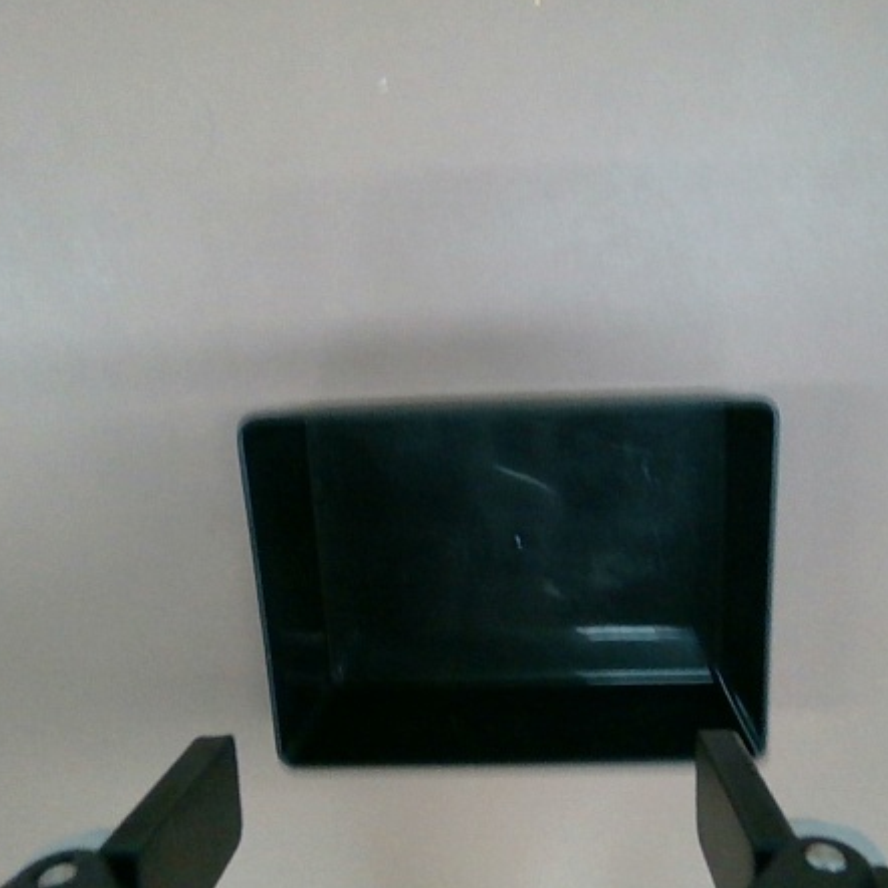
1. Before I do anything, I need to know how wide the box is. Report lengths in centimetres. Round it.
~32 centimetres
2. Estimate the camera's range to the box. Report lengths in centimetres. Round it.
~58 centimetres
